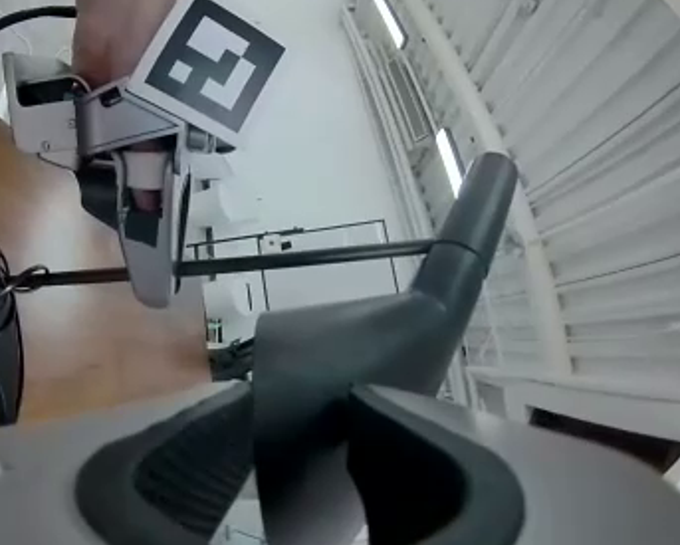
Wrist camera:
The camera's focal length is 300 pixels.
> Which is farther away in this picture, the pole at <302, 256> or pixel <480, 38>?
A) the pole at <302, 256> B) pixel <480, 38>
B)
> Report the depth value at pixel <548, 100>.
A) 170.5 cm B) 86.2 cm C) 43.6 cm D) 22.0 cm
A)
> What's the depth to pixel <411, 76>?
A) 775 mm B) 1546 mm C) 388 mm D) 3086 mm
D)
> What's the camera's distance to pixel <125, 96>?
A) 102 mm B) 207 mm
A)
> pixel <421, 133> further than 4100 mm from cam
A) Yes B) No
B)
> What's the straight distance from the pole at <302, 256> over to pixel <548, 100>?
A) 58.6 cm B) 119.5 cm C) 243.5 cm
C)
